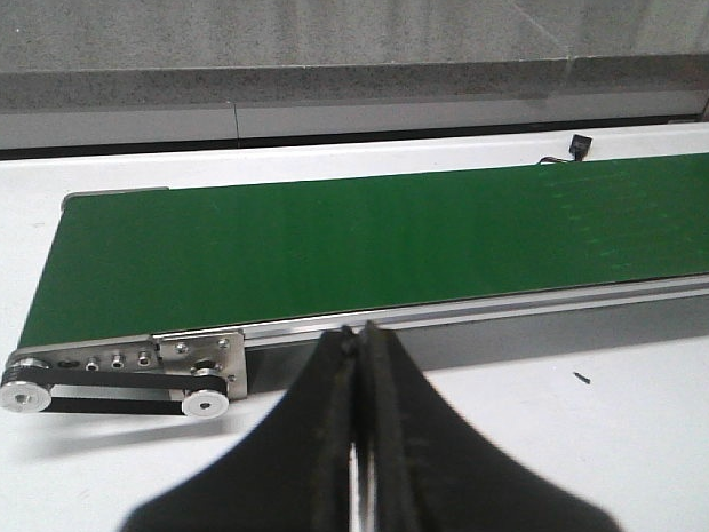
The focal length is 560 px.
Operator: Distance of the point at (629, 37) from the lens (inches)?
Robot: Maybe 26.8 inches.
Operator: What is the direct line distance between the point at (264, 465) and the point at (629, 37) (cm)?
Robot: About 76.9 centimeters, straight-line.
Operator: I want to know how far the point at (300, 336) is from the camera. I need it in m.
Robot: Close to 0.364 meters.
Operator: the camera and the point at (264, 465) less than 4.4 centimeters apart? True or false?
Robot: False.
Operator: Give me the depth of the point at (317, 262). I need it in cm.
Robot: 39.3 centimeters, roughly.
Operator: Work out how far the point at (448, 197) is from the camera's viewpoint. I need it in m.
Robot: I'd estimate 0.455 meters.
